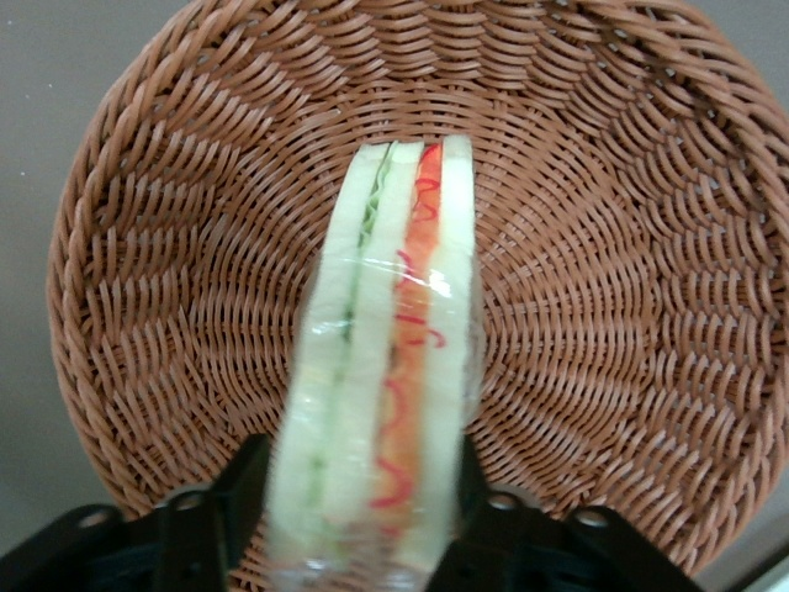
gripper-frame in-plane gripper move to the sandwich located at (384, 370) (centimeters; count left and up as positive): (-0.8, 3.7)
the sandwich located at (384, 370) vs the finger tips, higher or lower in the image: higher
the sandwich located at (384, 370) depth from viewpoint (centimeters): 13.6
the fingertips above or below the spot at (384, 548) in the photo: above
